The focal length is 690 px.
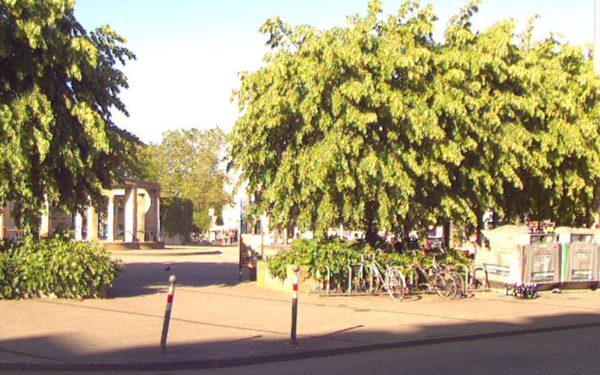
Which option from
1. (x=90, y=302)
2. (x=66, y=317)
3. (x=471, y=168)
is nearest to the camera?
(x=66, y=317)

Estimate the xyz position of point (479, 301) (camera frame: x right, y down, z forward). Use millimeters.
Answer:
(3676, 2300, 14887)

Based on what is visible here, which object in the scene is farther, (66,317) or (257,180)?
(257,180)

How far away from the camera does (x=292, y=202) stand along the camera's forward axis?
16.9m

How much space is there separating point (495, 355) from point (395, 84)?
9.66 meters

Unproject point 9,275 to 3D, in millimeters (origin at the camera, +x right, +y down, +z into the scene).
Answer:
(-5819, 1690, 13020)

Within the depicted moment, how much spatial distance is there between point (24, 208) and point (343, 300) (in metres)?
6.81

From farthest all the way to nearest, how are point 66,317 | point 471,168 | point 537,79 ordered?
point 537,79, point 471,168, point 66,317

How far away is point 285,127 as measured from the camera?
1721cm

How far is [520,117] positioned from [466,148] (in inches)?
84.8

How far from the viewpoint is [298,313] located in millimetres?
11966

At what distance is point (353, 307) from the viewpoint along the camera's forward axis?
43.0ft

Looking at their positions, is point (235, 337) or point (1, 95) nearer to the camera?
point (235, 337)

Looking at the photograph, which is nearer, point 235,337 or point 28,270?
point 235,337

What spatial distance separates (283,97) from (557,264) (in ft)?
27.5

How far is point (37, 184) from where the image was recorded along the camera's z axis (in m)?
13.7

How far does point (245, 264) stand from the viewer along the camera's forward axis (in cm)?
1891

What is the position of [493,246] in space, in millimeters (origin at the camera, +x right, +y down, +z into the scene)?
(4830, 1472, 18295)

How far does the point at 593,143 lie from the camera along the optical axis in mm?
20654

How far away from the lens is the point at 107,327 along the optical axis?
9863 millimetres

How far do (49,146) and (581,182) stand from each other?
14129mm

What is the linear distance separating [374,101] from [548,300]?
5645 mm

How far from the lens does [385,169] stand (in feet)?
54.1
